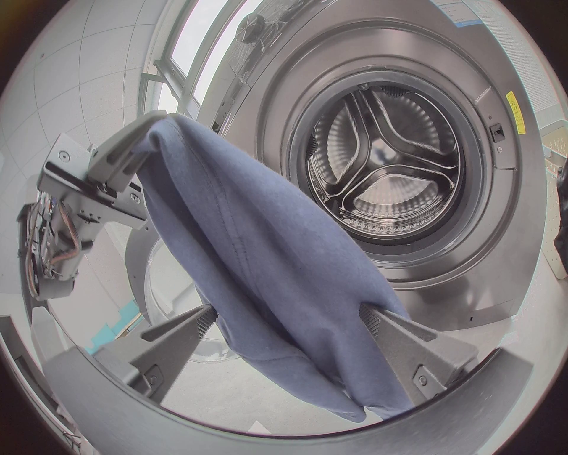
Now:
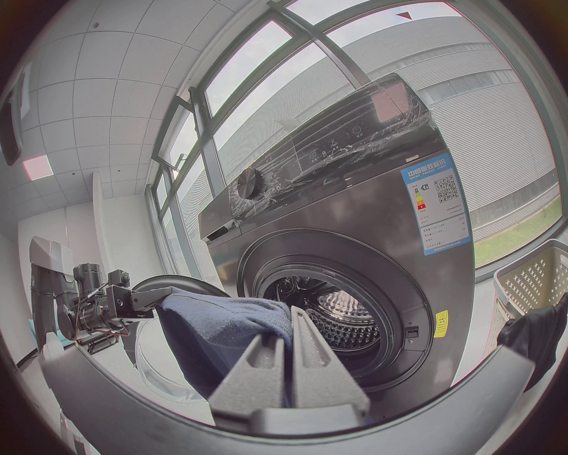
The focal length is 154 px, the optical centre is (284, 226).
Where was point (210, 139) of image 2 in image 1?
[190, 98]
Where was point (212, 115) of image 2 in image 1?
[185, 75]
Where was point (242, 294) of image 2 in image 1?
hidden
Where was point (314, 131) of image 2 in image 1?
out of view
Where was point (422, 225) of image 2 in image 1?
out of view
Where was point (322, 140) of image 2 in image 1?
out of view
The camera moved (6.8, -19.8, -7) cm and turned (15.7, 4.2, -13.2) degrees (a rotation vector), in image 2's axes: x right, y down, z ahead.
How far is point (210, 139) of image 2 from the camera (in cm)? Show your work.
In image 1: (190, 98)
Lens distortion: too large to triangulate
Depth by eye ≈ 152.4 cm
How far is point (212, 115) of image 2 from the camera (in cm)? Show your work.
In image 1: (185, 75)
Lens distortion: too large to triangulate
Depth by eye ≈ 149.1 cm
